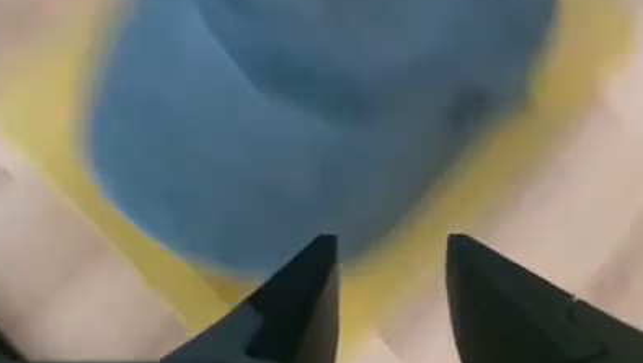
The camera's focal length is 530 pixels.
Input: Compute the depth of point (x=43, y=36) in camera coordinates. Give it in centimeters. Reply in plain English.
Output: Point (x=43, y=36) sits 28.3 centimeters from the camera.
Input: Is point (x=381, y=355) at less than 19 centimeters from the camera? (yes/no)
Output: no
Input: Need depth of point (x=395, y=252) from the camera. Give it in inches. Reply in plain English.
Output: Point (x=395, y=252) has a depth from the camera of 11.5 inches.
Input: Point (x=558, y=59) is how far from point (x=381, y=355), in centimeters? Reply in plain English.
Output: Measured in 3D, the distance from point (x=381, y=355) to point (x=558, y=59) is 20.5 centimeters.
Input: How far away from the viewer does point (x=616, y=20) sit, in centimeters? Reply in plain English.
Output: Along the camera's viewing axis, point (x=616, y=20) is 32.4 centimeters out.
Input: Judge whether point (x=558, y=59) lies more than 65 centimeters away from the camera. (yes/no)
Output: no
